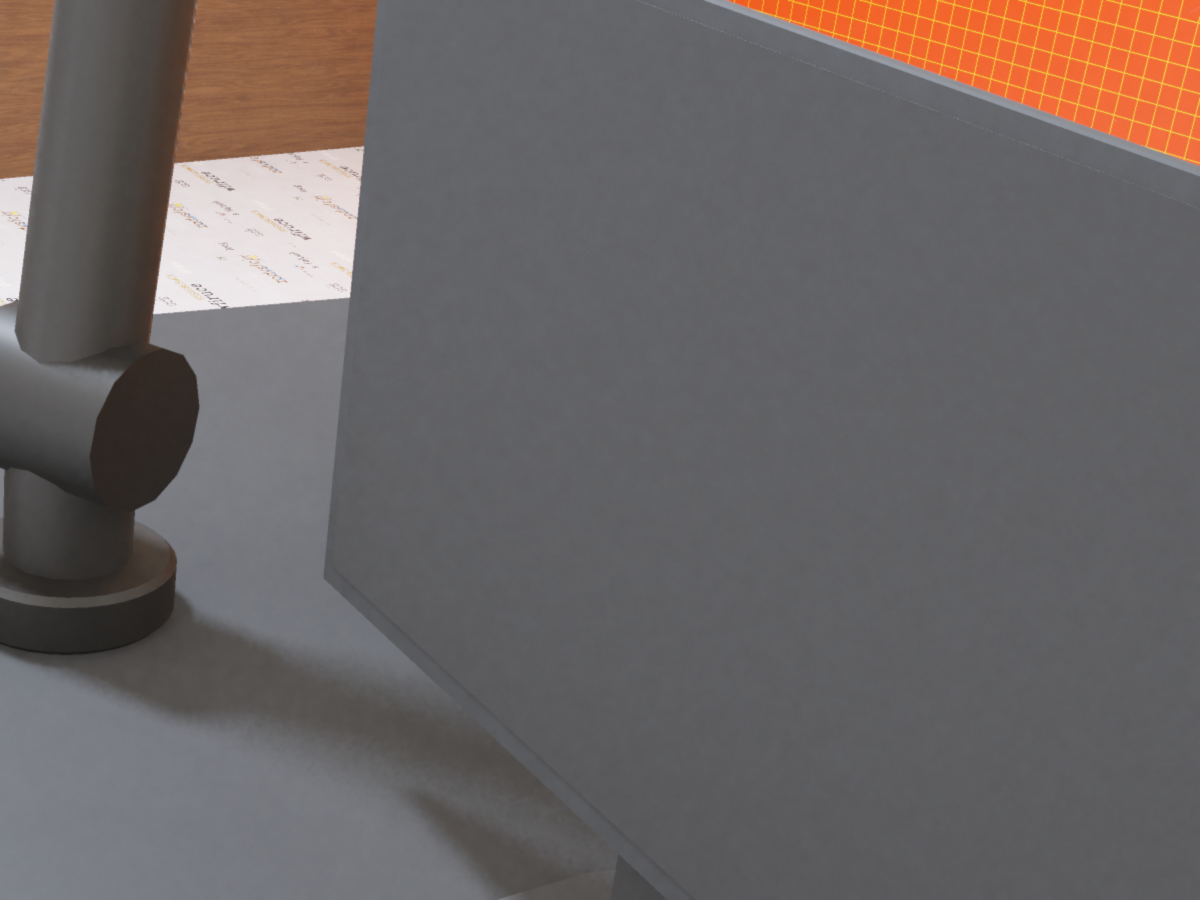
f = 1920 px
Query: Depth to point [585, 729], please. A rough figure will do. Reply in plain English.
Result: From the lens, point [585, 729] is about 78cm away.
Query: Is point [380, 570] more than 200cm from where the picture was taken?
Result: No
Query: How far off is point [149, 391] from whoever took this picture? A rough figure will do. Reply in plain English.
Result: Point [149, 391] sits 102cm from the camera.
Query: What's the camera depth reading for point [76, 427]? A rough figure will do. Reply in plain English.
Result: The image puts point [76, 427] at a depth of 99cm.
